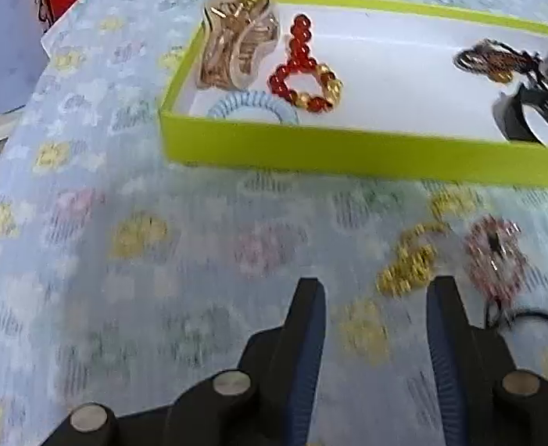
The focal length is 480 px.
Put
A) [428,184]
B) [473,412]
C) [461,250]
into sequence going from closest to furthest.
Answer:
1. [473,412]
2. [461,250]
3. [428,184]

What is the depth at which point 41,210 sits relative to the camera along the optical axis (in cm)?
23.6

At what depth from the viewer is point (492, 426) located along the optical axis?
6.9 cm

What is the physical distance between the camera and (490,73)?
30.0cm

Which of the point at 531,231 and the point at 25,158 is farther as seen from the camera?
the point at 25,158

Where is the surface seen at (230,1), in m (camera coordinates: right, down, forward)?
(-0.033, -0.139, 0.285)

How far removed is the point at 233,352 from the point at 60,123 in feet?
0.617

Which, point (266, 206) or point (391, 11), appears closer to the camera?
point (266, 206)

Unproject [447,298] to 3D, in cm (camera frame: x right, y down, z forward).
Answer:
(3.9, 1.8, 10.4)

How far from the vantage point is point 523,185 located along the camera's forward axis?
0.238 metres

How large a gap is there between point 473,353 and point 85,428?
0.073m

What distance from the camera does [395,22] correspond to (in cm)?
32.4

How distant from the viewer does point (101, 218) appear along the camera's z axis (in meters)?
0.232

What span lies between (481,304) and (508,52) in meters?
0.211

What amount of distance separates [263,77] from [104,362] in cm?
20.1

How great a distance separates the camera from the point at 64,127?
0.911 feet

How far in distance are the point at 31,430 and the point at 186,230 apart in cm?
11.8

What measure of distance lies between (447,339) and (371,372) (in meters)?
0.096

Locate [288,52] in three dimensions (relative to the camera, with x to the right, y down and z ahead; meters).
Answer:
(0.008, -0.119, 0.321)

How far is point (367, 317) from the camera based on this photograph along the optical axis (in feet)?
0.644

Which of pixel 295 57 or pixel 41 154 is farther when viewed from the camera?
pixel 295 57

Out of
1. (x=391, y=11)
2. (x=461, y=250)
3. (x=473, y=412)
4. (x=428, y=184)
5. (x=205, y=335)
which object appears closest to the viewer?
(x=473, y=412)

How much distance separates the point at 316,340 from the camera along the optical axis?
0.336 feet
